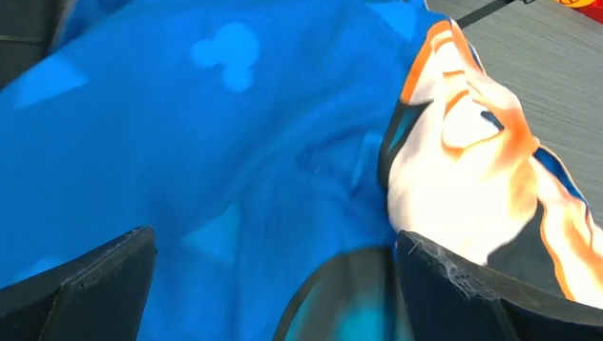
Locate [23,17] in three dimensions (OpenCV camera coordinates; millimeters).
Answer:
(-201, -111, 290)

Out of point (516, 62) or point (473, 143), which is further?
point (516, 62)

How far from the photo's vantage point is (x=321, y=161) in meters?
0.226

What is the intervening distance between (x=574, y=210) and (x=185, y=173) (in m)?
0.249

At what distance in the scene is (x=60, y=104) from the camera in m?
0.218

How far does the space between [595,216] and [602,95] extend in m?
0.172

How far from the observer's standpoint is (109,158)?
218 mm

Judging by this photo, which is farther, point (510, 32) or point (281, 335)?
point (510, 32)

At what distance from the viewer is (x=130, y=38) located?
8.81 inches

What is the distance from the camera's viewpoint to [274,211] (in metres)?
0.222

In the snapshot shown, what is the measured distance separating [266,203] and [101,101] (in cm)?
10.6

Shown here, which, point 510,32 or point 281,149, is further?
point 510,32

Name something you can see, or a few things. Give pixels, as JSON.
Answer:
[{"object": "blue cloth", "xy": [239, 148]}]

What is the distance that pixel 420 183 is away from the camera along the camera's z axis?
22.6 cm

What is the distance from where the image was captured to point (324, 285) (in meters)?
0.217

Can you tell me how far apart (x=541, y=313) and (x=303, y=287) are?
155mm

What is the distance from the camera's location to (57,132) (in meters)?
0.216

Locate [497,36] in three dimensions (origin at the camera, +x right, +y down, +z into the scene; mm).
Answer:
(243, -166, 530)
